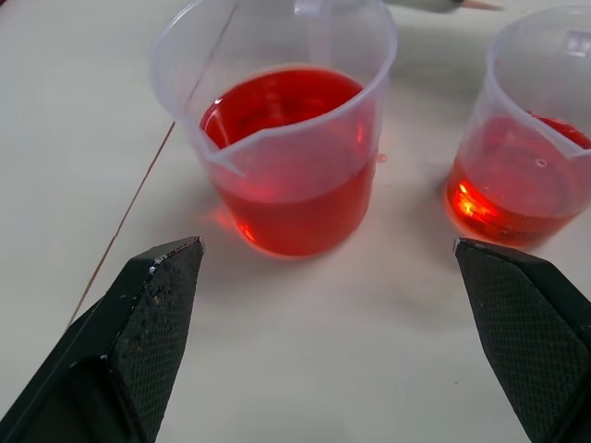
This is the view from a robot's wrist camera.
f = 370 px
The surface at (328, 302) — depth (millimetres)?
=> 193 millimetres.
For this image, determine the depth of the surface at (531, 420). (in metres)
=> 0.07 metres.
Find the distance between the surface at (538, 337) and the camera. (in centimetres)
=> 7 centimetres.
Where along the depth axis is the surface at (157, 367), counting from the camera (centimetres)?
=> 7 centimetres.
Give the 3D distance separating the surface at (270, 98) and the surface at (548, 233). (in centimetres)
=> 15 centimetres.
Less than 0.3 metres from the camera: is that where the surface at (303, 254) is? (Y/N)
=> Y.
